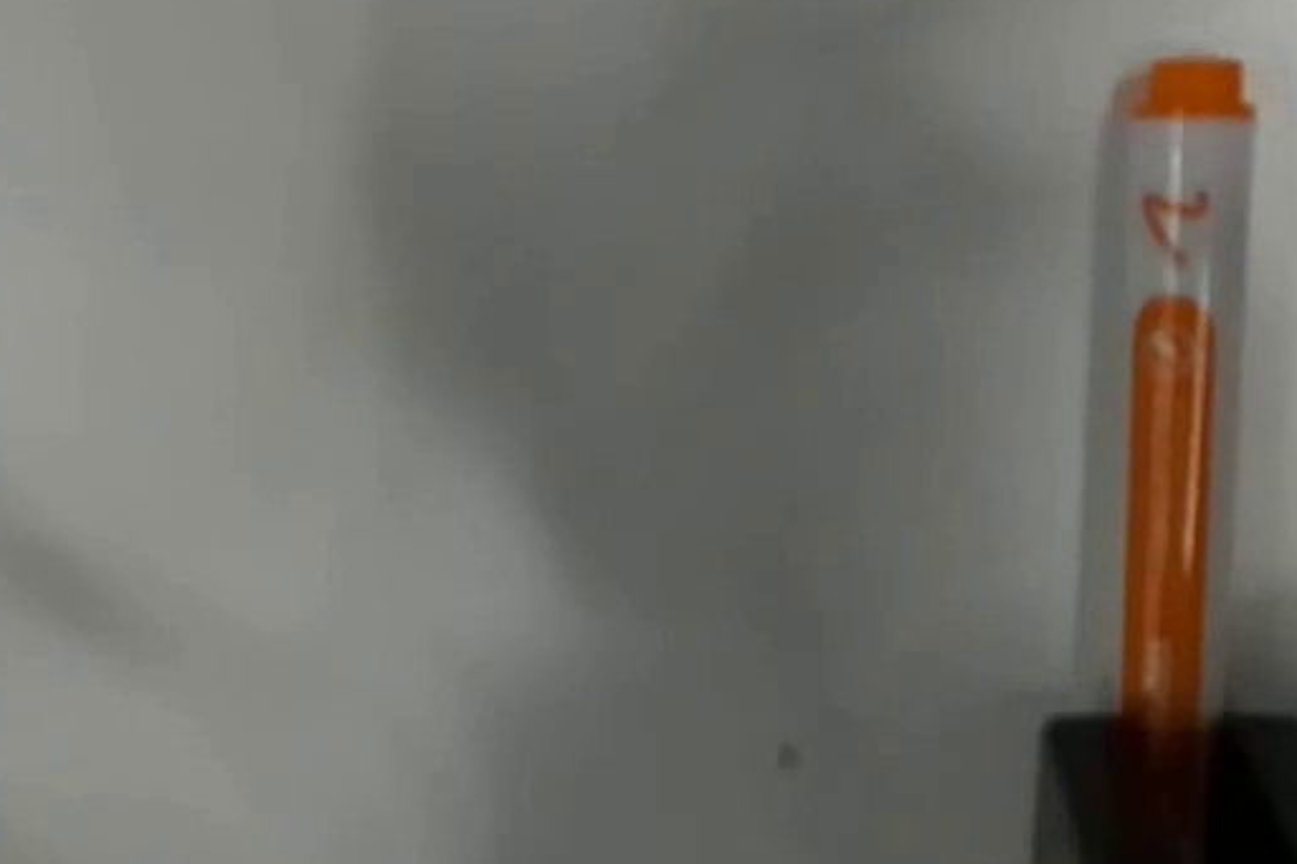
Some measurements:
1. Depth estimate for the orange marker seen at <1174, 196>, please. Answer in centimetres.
~15.9 centimetres
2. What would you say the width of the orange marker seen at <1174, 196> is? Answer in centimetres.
~1.2 centimetres
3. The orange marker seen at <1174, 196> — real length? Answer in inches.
~2.3 inches
